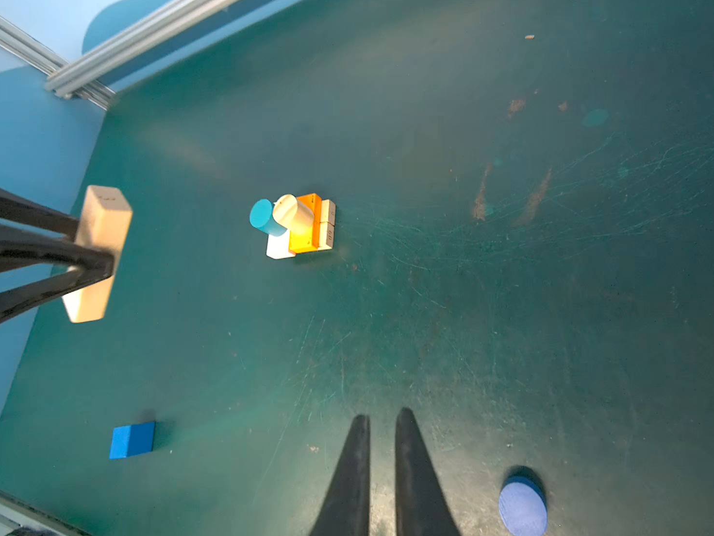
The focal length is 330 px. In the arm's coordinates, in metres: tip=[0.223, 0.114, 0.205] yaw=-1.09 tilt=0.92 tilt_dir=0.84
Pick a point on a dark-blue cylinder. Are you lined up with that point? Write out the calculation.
Dark-blue cylinder: pixel (523, 508)
Going straight down, the gripper lands at: (474, 397)
Gap right in the picture ≈ 0.025 m
Gap up in the picture ≈ -0.062 m
Picture right, in the arm's axes = (cos(yaw), sin(yaw)) = (cos(-1.09), sin(-1.09)) = (0.462, -0.887)
Picture up, in the arm's axes = (-sin(yaw), cos(yaw)) = (0.887, 0.462)
Move = gap right * picture right + gap up * picture up = 0.025 * (0.462, -0.887) + (-0.062) * (0.887, 0.462) = (-0.043, -0.051) m
Target = tip + move = (0.223, 0.114) + (-0.043, -0.051) = (0.180, 0.063) m
Length of the move = sqrt((-0.043)^2 + (-0.051)^2) = 0.067 m
Lined up (within 0.02 m)? 0.067 >= 0.02, so no
